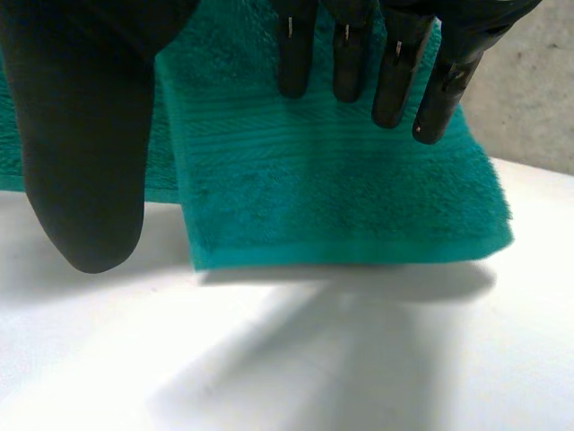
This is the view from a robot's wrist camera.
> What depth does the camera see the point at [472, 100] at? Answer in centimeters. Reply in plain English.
57 cm, roughly.
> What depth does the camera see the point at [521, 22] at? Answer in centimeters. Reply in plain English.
50 cm, roughly.
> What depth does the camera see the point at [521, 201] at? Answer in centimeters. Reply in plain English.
43 cm, roughly.
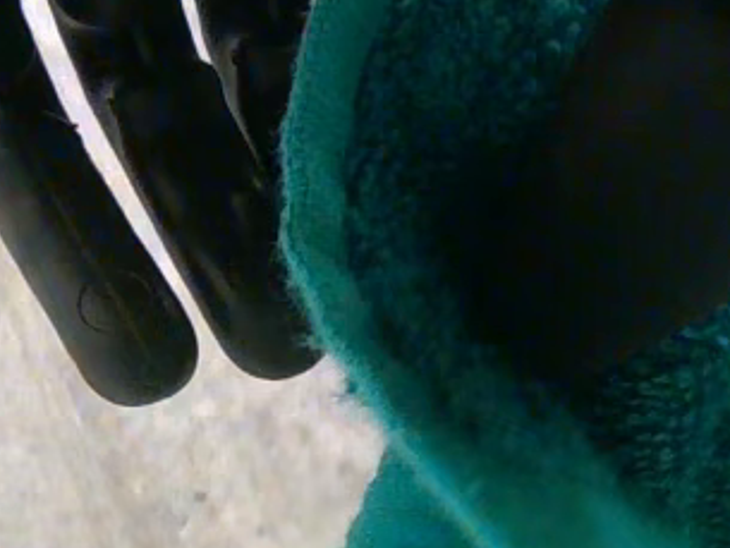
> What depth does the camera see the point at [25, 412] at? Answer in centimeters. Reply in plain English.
72 cm, roughly.
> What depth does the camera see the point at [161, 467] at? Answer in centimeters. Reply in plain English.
74 cm, roughly.
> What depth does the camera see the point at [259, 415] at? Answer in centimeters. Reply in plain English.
79 cm, roughly.
